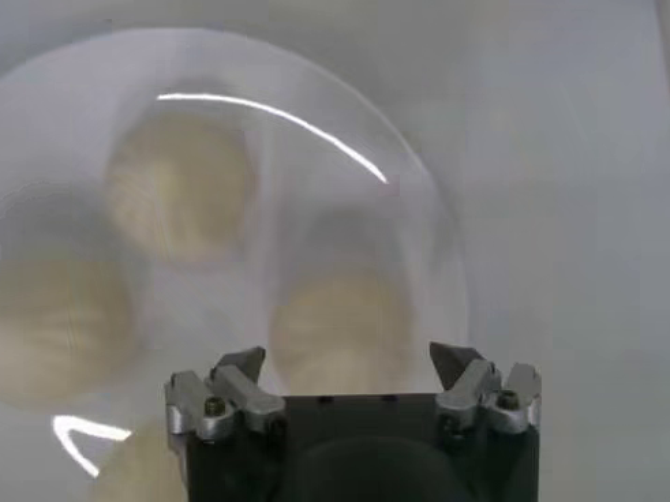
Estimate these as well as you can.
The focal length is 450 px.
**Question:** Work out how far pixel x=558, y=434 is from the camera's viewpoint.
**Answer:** 28.2 centimeters.

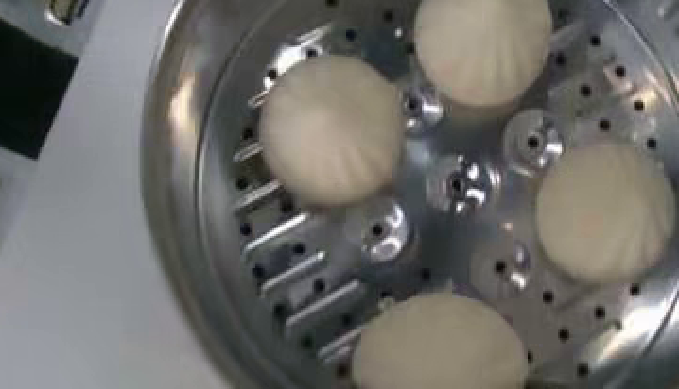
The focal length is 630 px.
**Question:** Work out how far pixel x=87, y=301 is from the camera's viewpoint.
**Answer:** 49.6 centimeters.

